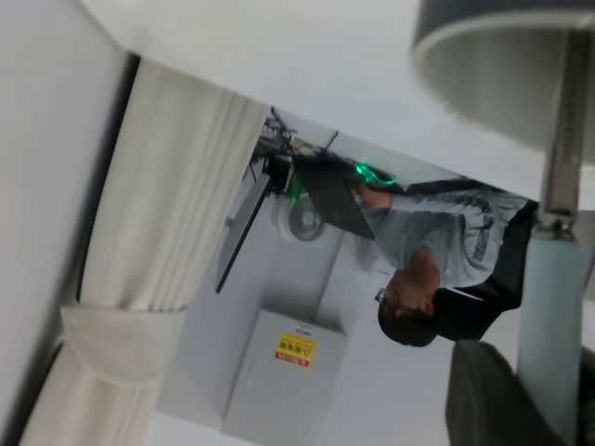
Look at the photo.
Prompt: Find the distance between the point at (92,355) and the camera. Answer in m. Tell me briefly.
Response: I'd say 0.78 meters.

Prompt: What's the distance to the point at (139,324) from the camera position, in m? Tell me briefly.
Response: 0.80 meters from the camera.

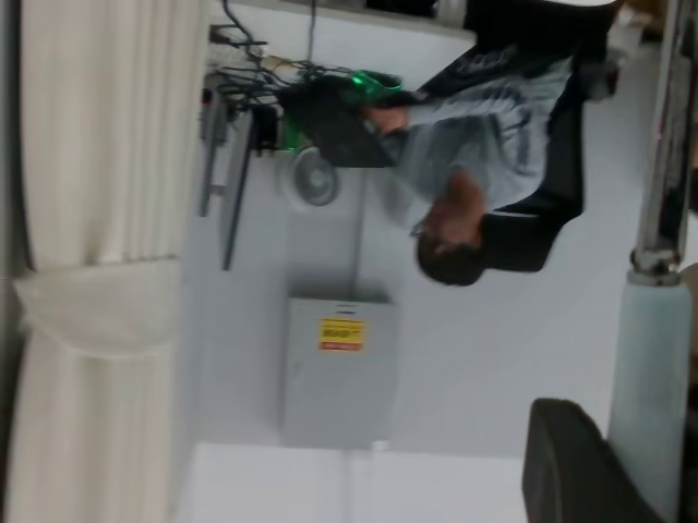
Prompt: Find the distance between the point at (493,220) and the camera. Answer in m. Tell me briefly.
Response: I'd say 2.23 meters.

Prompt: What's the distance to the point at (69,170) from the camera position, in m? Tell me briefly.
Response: 0.69 meters from the camera.

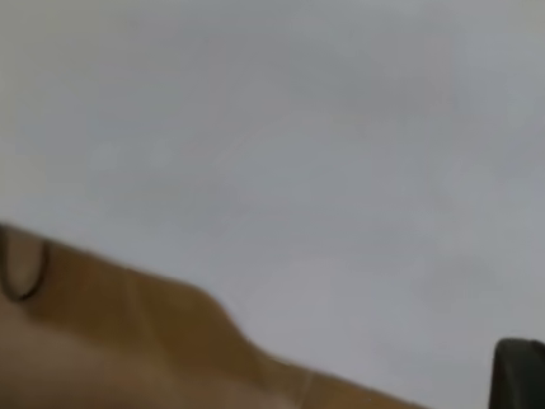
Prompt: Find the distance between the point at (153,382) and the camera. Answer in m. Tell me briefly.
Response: I'd say 1.22 meters.

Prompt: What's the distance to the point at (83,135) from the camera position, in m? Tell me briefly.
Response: 0.53 meters from the camera.

